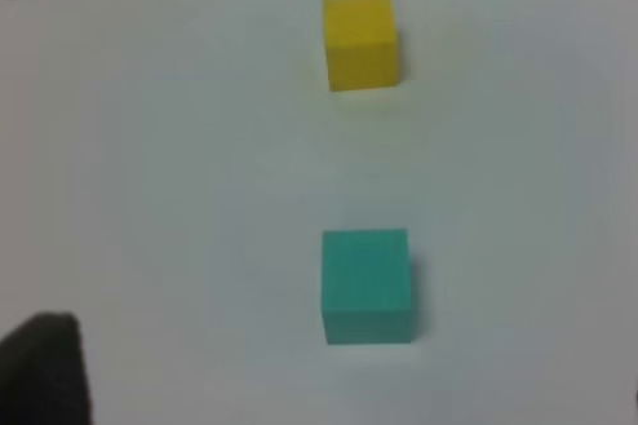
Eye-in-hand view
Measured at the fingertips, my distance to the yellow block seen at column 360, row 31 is 30.4 centimetres.
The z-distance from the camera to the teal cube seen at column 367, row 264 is 33.1 centimetres.
